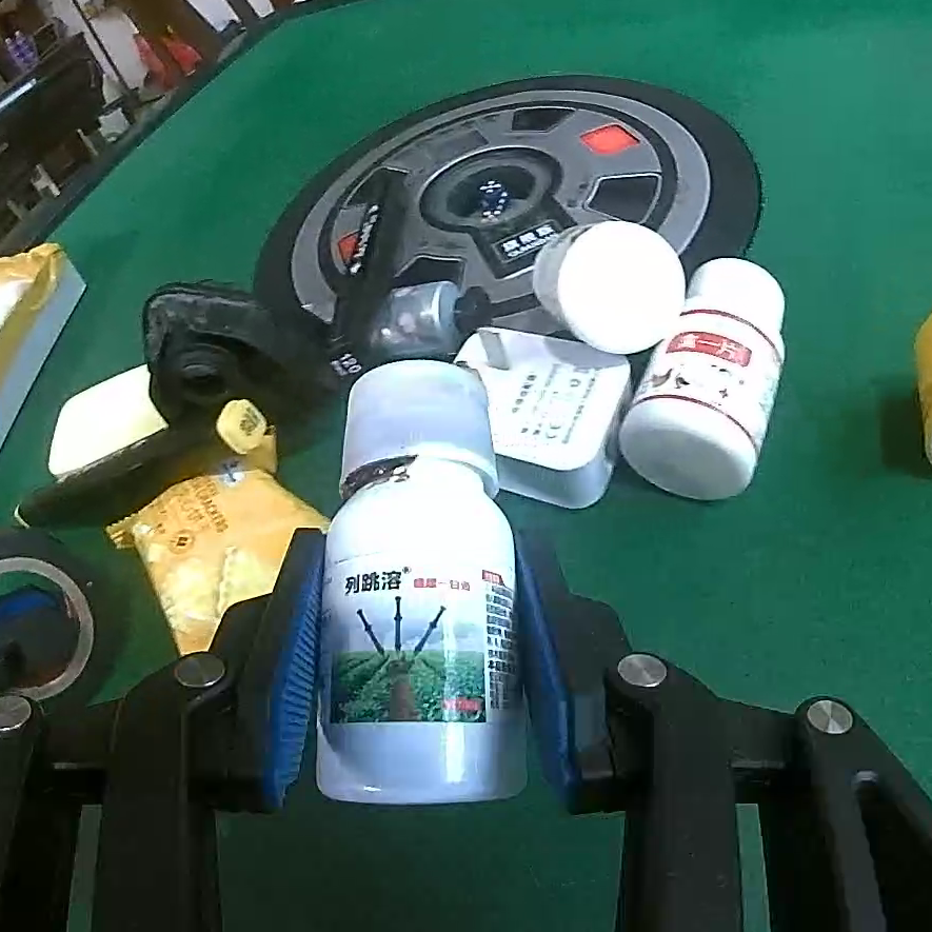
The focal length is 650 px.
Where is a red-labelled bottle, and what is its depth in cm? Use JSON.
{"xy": [707, 380], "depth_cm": 15.2}
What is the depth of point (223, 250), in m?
0.33
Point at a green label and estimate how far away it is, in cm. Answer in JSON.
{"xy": [423, 620], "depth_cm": 9.8}
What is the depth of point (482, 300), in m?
0.24
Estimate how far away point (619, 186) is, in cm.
25.5
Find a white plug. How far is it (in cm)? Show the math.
Position in the image: (554, 422)
Opposite edges: (515, 494), (553, 337)
Apparent span = sqrt((553 - 515)^2 + (494 - 337)^2) = 162 px
True span ≈ 4.7 cm
Depth = focal length * true span / apparent span = 650 * 4.7 / 162 = 18.9 cm
